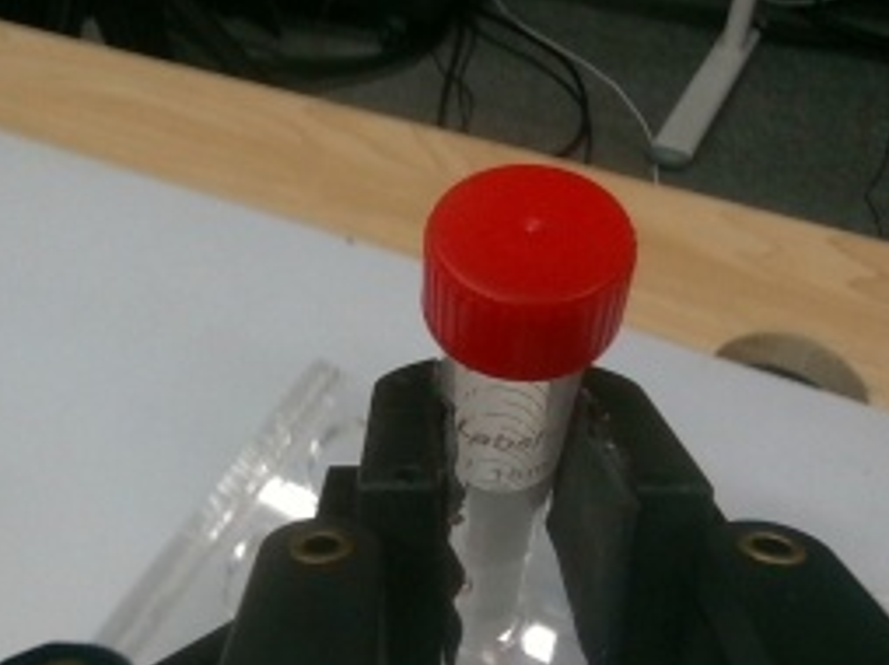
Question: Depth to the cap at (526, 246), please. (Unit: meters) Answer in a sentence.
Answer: Relative to the camera, the cap at (526, 246) sits at a depth of 0.060 meters.

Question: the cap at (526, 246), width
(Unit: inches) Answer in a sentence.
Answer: To grasp the cap at (526, 246), the gripper must open about 0.6 inches.

